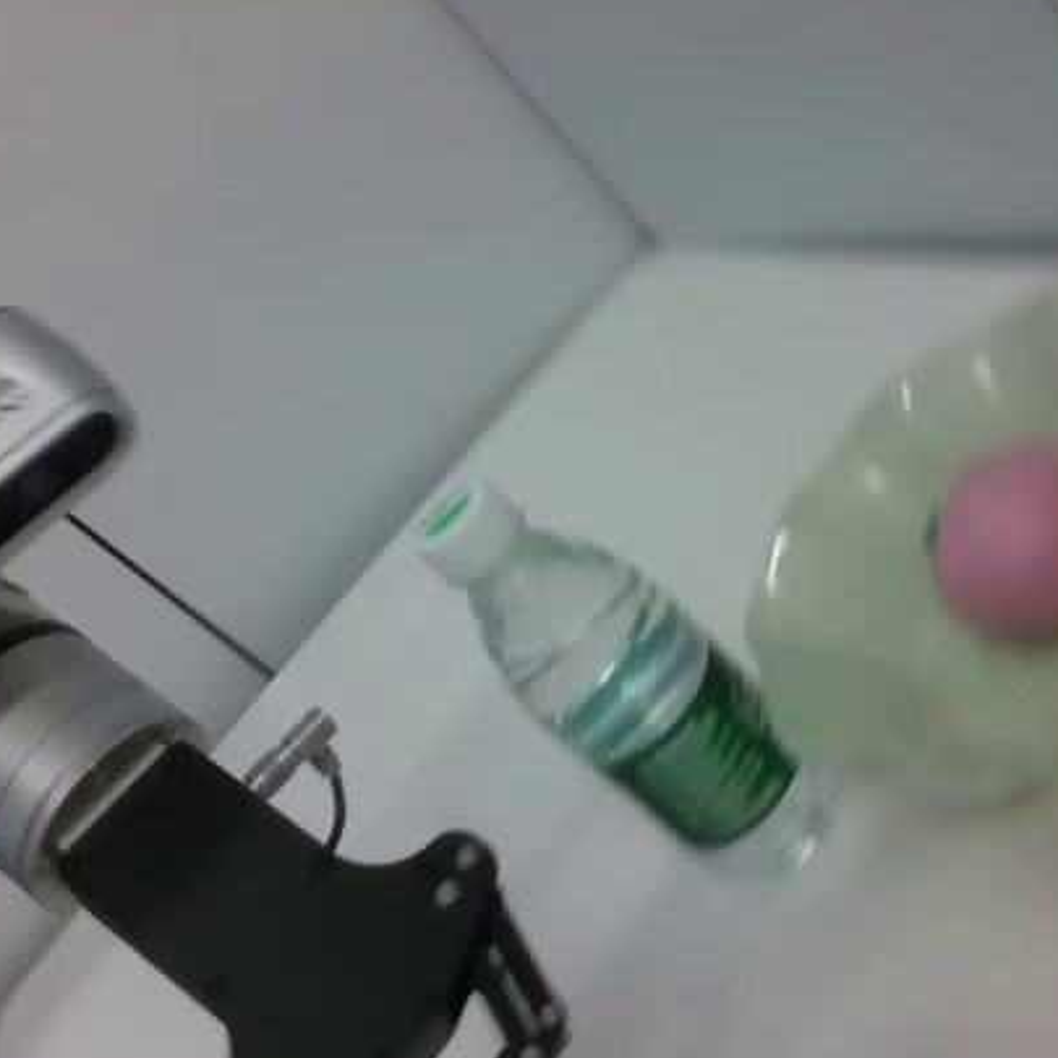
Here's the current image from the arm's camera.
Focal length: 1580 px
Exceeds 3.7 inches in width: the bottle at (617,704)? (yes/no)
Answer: No.
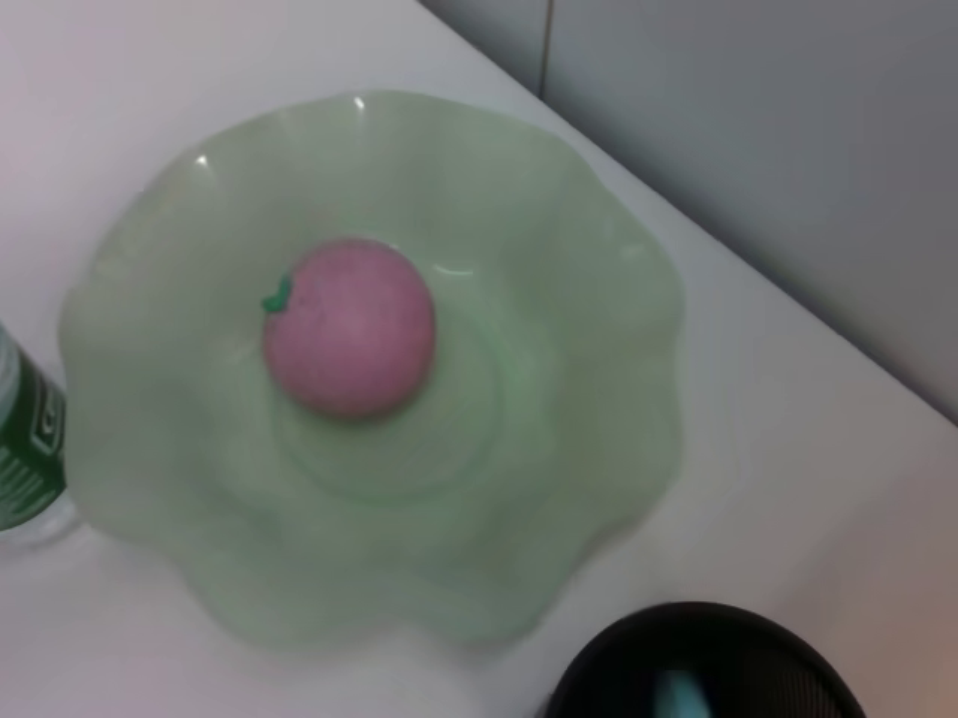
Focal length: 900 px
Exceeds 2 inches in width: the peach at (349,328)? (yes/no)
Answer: Yes.
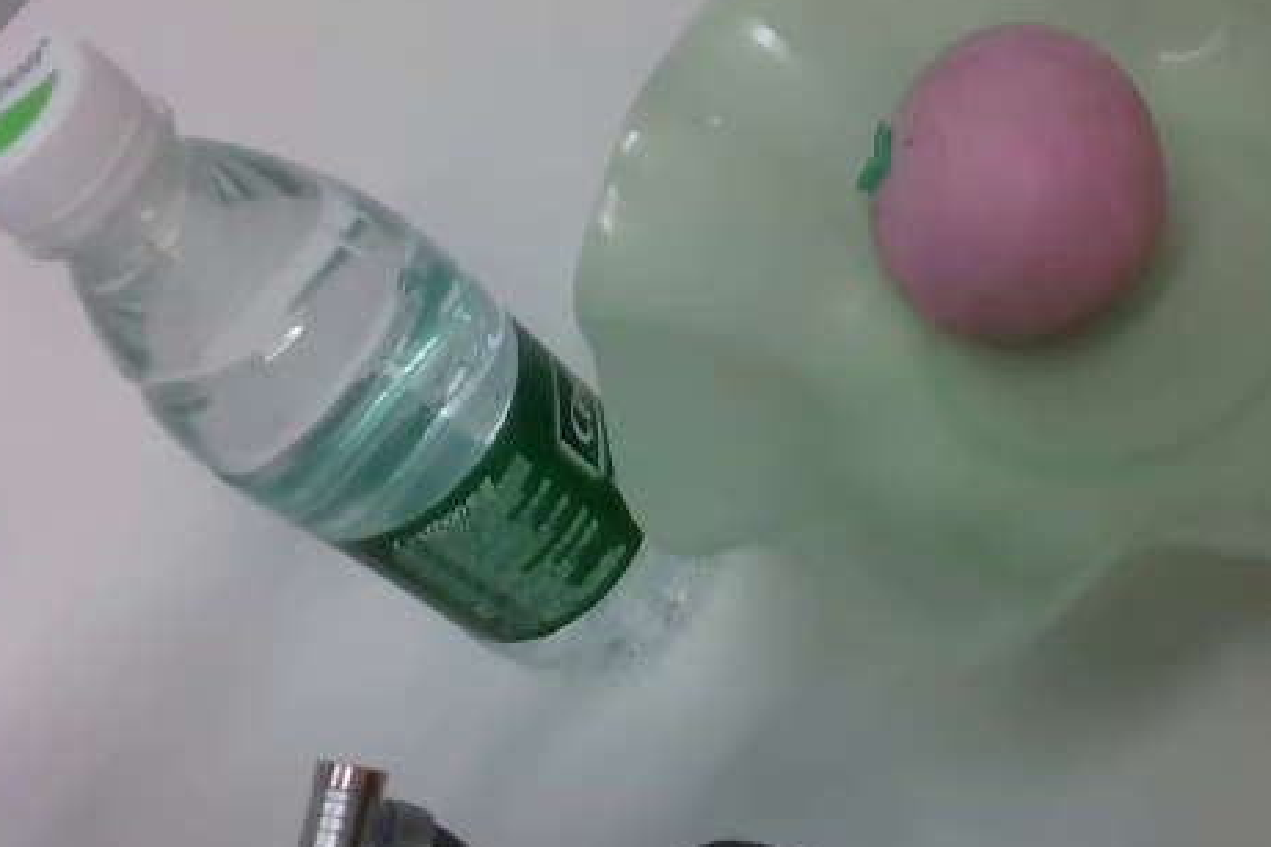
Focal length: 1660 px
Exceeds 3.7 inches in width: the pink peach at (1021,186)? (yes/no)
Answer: No.
